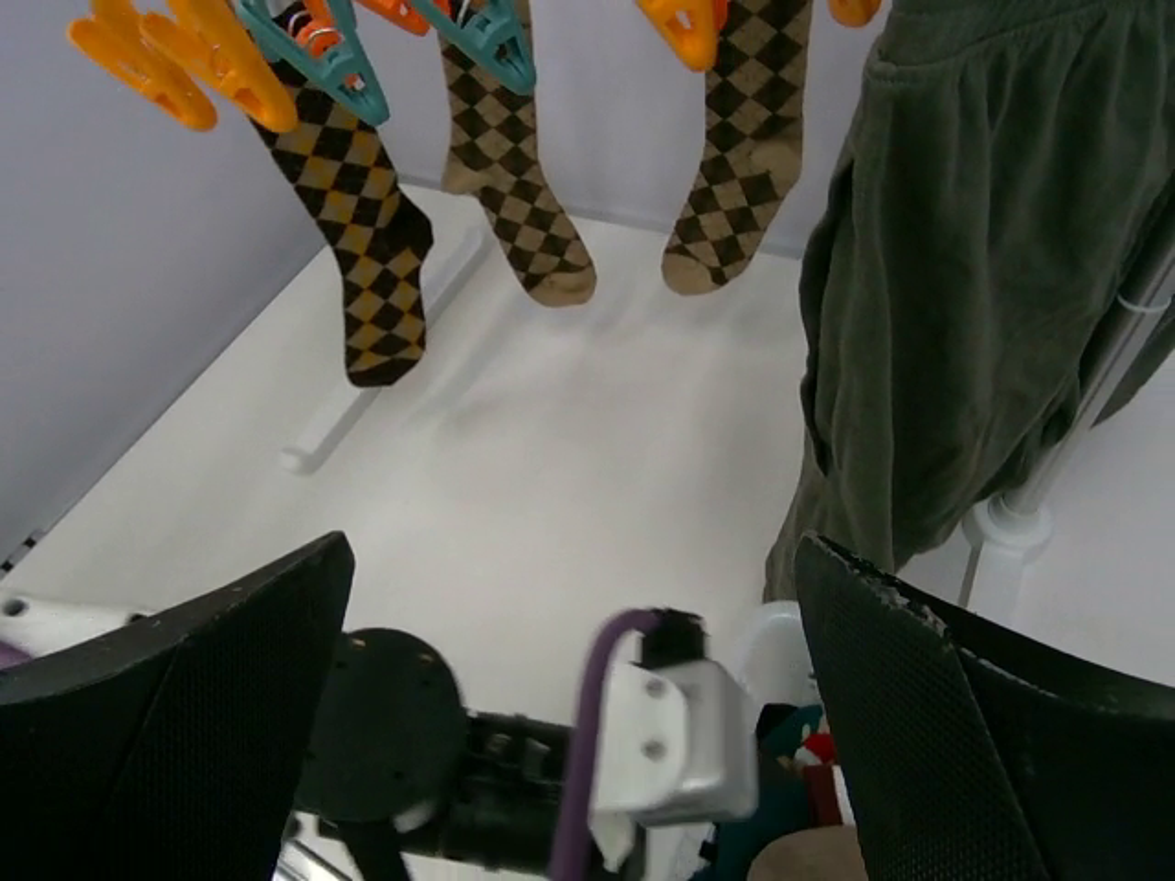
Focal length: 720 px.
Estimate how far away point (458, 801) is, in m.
0.257
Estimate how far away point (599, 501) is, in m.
0.651
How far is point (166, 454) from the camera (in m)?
0.776
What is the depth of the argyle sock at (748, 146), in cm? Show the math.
Real size ≈ 7.6 cm
Opposite edges: (706, 137), (801, 159)
Size in pixels = sqrt((801 - 706)^2 + (159 - 137)^2) = 98 px
Depth = focal length * real size / size in pixels = 720 * 7.6 / 98 = 55.8 cm
